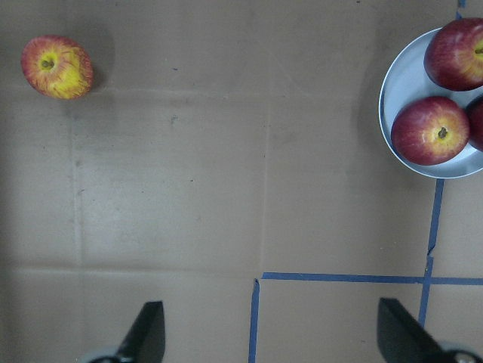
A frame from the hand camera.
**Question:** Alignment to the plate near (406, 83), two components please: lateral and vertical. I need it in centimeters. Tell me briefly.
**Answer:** Roughly 19.2cm right and 15.5cm up.

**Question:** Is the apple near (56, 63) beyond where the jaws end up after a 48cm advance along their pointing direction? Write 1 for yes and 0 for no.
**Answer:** 0

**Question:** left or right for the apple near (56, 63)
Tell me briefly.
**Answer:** Left, judging by the image.

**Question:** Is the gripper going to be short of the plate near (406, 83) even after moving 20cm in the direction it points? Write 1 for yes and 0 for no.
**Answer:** 1

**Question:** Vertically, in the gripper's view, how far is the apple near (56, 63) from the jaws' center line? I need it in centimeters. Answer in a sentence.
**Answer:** You need 16.5cm up.

